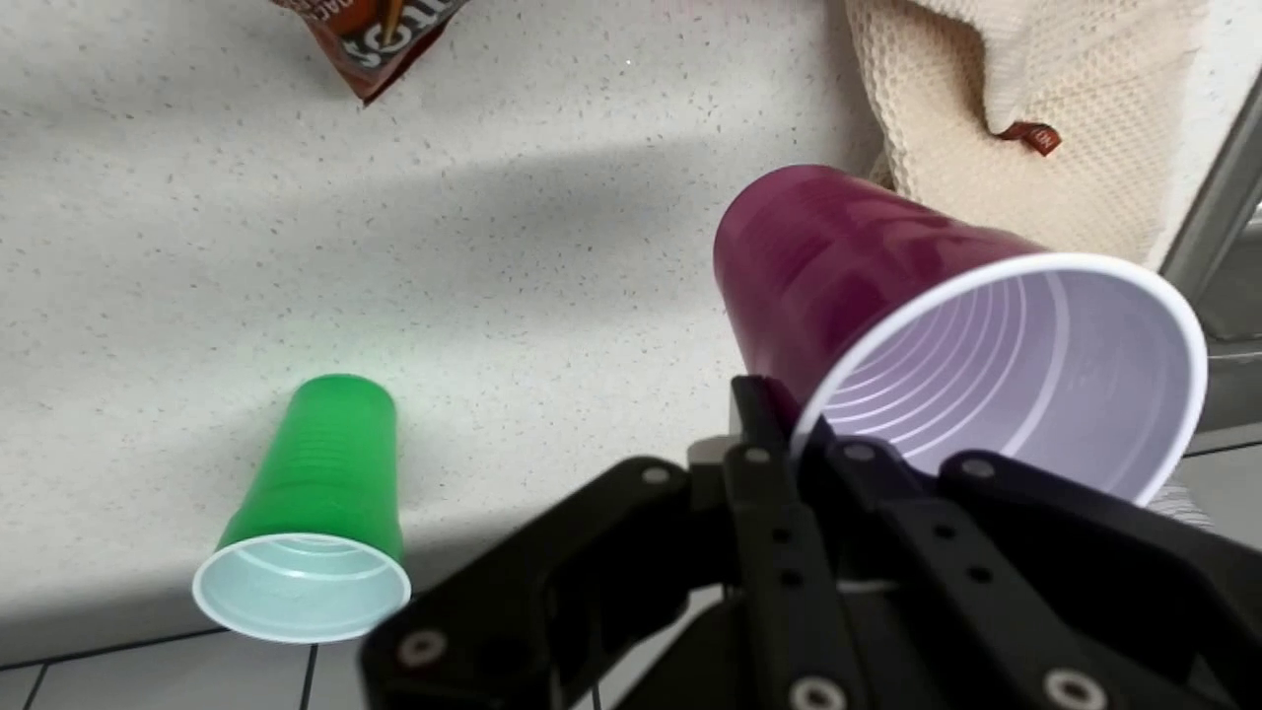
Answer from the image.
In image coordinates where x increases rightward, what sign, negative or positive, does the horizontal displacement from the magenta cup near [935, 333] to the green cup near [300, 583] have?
negative
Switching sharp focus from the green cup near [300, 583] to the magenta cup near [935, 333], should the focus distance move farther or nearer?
nearer
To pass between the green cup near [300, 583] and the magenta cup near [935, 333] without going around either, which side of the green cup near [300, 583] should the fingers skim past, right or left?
right
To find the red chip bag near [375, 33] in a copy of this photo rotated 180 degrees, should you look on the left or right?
right
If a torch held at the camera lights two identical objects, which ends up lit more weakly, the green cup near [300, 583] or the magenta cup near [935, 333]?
the green cup
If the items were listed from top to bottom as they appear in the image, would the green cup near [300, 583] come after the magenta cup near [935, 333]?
yes
